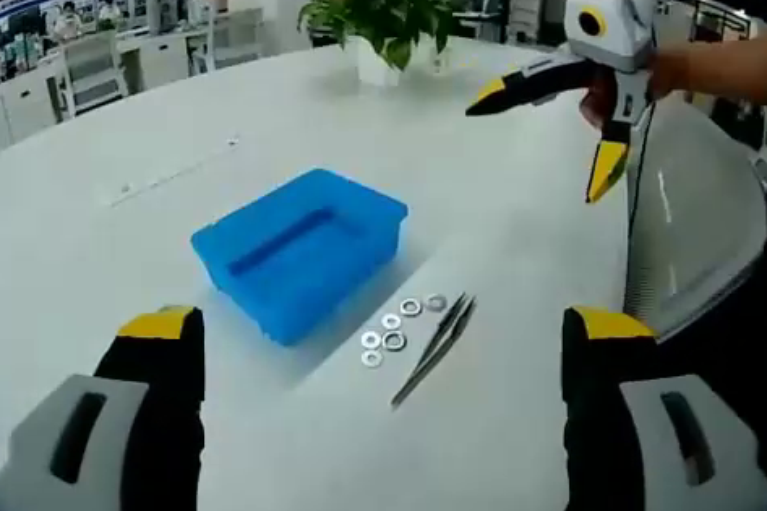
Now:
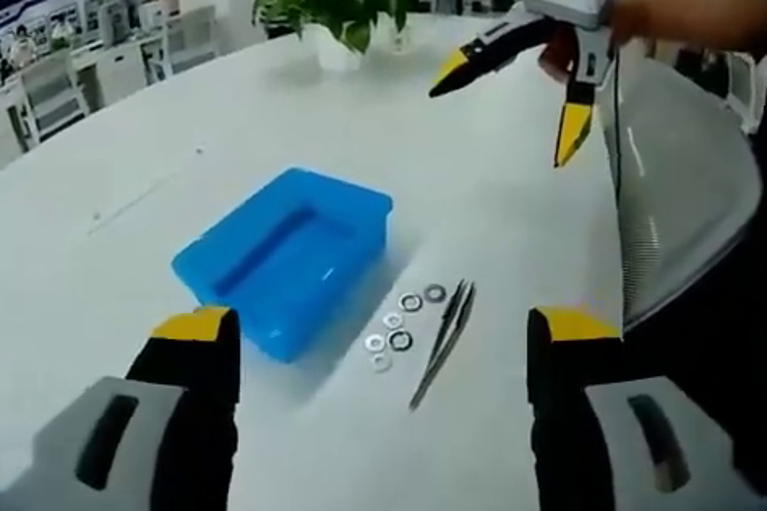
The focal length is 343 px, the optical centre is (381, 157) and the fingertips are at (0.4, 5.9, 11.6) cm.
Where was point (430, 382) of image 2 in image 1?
[416, 383]
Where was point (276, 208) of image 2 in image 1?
[297, 204]
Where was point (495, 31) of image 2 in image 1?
[537, 66]
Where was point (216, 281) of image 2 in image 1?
[233, 261]
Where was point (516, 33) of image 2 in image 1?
[557, 70]
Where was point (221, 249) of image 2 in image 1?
[241, 233]
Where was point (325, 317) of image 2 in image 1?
[327, 309]
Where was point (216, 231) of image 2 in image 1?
[236, 217]
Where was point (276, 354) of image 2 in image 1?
[276, 337]
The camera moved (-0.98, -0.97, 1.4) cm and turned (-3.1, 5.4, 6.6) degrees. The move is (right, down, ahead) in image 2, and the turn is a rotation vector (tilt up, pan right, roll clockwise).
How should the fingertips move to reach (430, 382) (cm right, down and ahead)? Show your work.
Match in image 1: (416, 383)
Lens distortion: too large to triangulate
Estimated depth ≈ 20.0 cm
Right of the camera ≈ 3.4 cm
Down from the camera ≈ 15.7 cm
From the fingertips = (right, down, depth) - fingertips = (3.4, 15.7, 20.0) - (0.4, 5.9, 11.6) = (3.0, 9.8, 8.4) cm
Between the fingers? no
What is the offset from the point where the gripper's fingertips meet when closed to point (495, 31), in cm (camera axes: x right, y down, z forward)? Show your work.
Match in image 1: (537, 66)
Lens distortion: too large to triangulate
Estimated depth ≈ 27.3 cm
Right of the camera ≈ 9.9 cm
Down from the camera ≈ -11.0 cm
From the fingertips = (right, down, depth) - fingertips = (9.9, -11.0, 27.3) - (0.4, 5.9, 11.6) = (9.5, -16.9, 15.7) cm
Between the fingers? no
